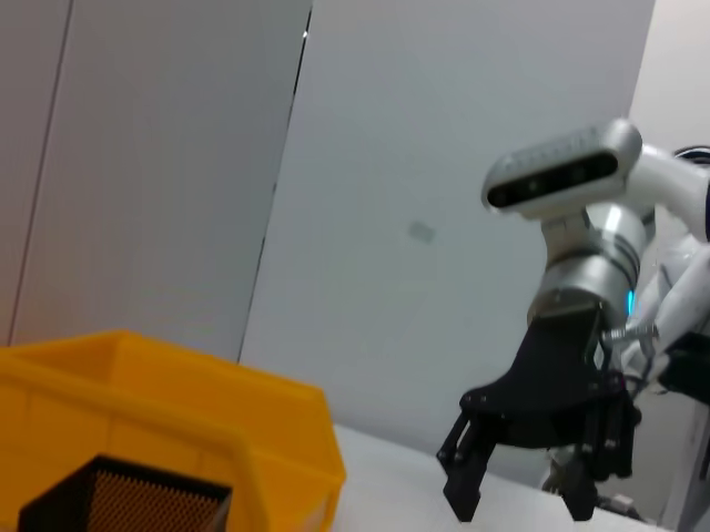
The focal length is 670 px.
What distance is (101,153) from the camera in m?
0.543

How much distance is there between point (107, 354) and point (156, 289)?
0.421 ft

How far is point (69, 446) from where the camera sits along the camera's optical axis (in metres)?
0.427

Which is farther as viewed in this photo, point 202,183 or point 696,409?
point 696,409

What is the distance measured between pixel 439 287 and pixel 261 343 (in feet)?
0.800

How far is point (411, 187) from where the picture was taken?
828mm

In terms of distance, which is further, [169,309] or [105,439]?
[169,309]

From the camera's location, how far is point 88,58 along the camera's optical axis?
1.658ft

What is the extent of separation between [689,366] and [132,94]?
1.692 m

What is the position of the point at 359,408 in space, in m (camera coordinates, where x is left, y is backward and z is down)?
(-0.016, -0.853, 0.177)

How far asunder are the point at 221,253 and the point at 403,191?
0.234 m

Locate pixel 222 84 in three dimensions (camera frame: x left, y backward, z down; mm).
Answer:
(127, -690, -188)

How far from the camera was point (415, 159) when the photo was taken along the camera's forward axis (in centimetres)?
82.5

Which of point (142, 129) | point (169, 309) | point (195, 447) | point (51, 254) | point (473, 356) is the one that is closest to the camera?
point (195, 447)

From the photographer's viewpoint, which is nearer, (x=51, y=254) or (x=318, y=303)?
(x=51, y=254)

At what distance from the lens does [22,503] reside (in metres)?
0.445

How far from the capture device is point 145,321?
661 millimetres

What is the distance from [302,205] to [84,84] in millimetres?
383

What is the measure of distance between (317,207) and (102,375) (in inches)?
15.20

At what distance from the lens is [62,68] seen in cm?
48.4

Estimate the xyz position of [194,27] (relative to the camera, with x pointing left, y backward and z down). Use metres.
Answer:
(0.139, -0.623, -0.222)

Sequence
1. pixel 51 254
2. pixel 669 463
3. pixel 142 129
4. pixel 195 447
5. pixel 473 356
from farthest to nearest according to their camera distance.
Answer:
pixel 669 463
pixel 473 356
pixel 142 129
pixel 51 254
pixel 195 447

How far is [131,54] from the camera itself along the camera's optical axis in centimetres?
54.9
